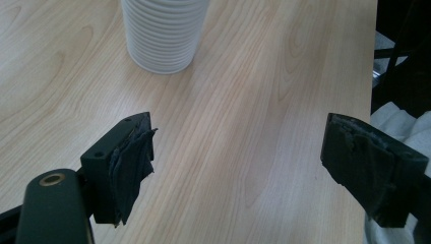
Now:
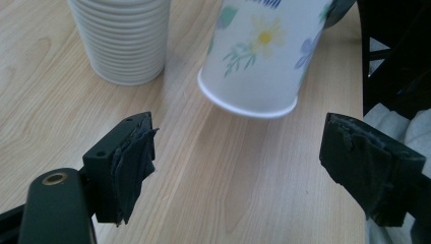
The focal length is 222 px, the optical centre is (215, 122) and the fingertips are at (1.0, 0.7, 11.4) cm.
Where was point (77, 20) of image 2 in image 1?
[127, 14]
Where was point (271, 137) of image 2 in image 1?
[287, 127]
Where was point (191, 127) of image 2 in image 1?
[217, 114]
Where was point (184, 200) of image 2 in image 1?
[210, 178]
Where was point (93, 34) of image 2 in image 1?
[140, 27]
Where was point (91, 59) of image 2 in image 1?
[130, 48]
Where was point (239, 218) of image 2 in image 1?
[257, 195]
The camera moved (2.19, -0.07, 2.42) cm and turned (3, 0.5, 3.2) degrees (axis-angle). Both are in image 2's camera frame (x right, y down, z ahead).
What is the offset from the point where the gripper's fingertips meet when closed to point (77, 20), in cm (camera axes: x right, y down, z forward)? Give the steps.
In image 1: (127, 14)
Lens distortion: small
Corrected for the turn = (127, 14) rotated by (-3, -0.5, -3.2) degrees = (121, 33)
Shift in x = 121 - 77 = 44 px
Pixels from centre = 121 - 215 = -94 px
Depth = (focal length × move right - pixels from centre × move ahead) / shift = (222 × 2.19 - (-94) × 2.42) / 44 = (486.18 - (-227.48)) / 44 = 713.66 / 44 = 16.2 cm
Right of the camera = (x - centre x) × depth / focal length = (77 - 215) × 16.2 / 222 = -10.1 cm
Down from the camera = (y - centre y) × depth / focal length = (20 - 122) × 16.2 / 222 = -7.4 cm
Offset = (right, down, depth) - fingertips = (-10.1, -7.4, 16.2) - (1.0, 0.7, 11.4) = (-11.1, -8.1, 4.8) cm
Between the fingers? no
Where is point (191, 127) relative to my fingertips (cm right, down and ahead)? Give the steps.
In image 1: (217, 114)
Lens distortion: small
Corrected for the turn = (217, 114) rotated by (-3, -0.5, -3.2) degrees = (215, 126)
Shift in x = 215 - 191 = 24 px
Pixels from centre = 215 - 215 = 0 px
Depth = (focal length × move right - pixels from centre × move ahead) / shift = (222 × 2.19 - 0 × 2.42) / 24 = (486.18 - 0) / 24 = 486.18 / 24 = 20.3 cm
Right of the camera = (x - centre x) × depth / focal length = (191 - 215) × 20.3 / 222 = -2.2 cm
Down from the camera = (y - centre y) × depth / focal length = (127 - 122) × 20.3 / 222 = 0.5 cm
Offset = (right, down, depth) - fingertips = (-2.2, 0.5, 20.3) - (1.0, 0.7, 11.4) = (-3.2, -0.2, 8.9) cm
Between the fingers? no
